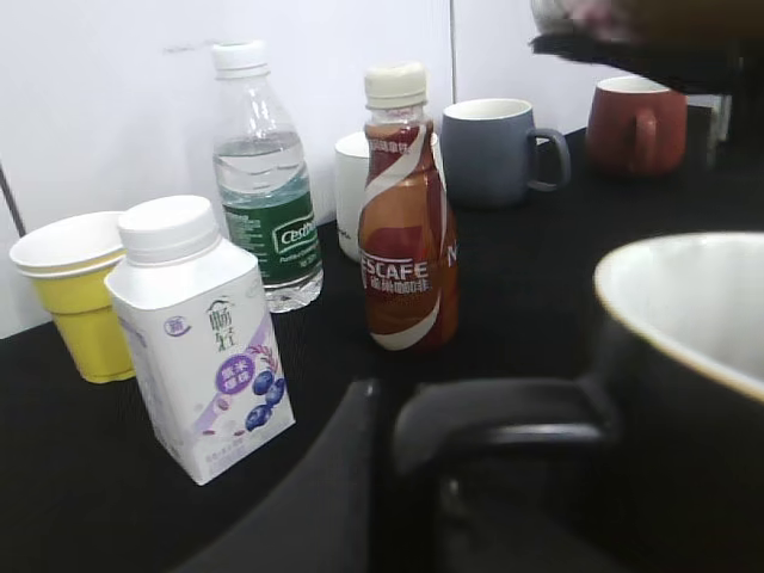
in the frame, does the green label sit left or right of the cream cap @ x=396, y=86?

Left

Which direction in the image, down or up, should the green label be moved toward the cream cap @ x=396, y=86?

Up

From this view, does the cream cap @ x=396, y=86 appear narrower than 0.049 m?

Yep

